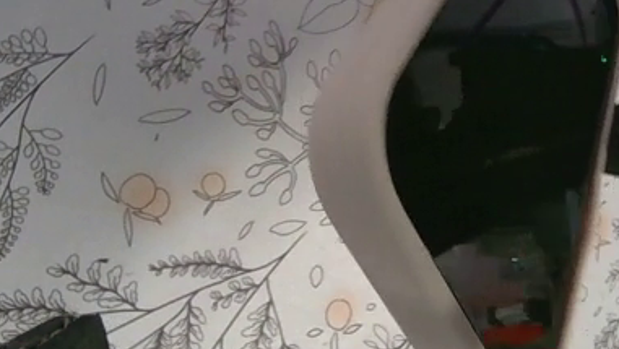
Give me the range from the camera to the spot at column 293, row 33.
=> The camera sees the spot at column 293, row 33 at a depth of 22.1 cm.
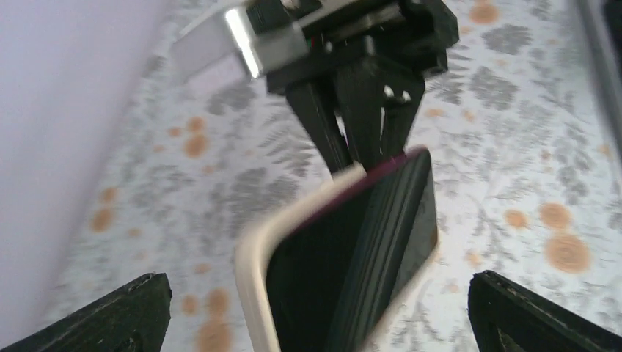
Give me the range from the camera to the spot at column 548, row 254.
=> The camera sees the spot at column 548, row 254 at a depth of 33.2 cm.
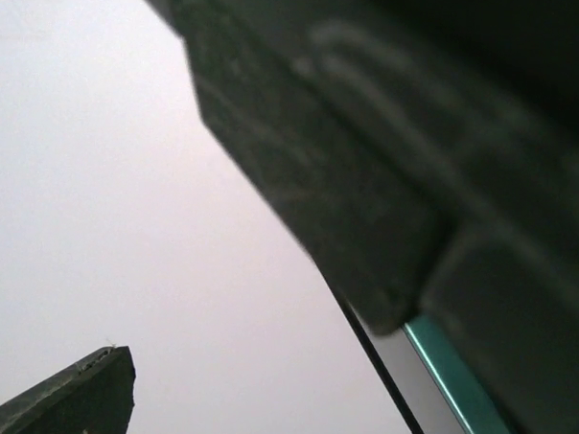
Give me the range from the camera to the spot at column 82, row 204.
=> The camera sees the spot at column 82, row 204 at a depth of 41.4 cm.
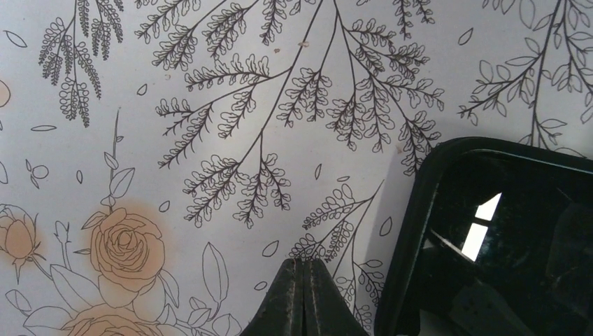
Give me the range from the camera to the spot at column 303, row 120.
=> The camera sees the spot at column 303, row 120 at a depth of 9.3 cm.
